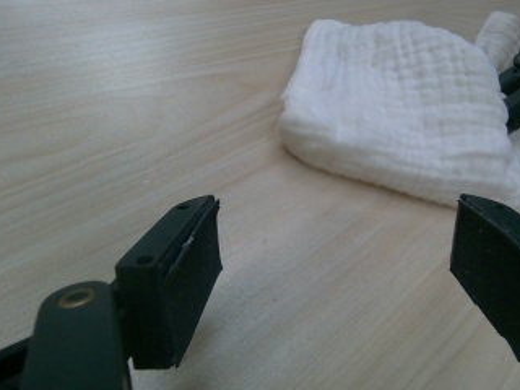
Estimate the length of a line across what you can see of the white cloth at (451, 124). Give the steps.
Physical size ≈ 8.6 cm
Edge pixels: (442, 204), (462, 38)
Apparent size = √((462 − 442)² + (204 − 38)²) = 167 px
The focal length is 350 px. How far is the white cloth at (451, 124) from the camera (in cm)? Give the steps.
Distance = focal length × physical size / apparent size = 350 × 8.6 / 167 = 18.0 cm
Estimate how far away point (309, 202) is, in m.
0.160
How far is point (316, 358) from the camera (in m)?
0.120
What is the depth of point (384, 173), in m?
0.171
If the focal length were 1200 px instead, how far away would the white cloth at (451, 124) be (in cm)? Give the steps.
Distance = focal length × physical size / apparent size = 1200 × 8.6 / 167 = 61.8 cm
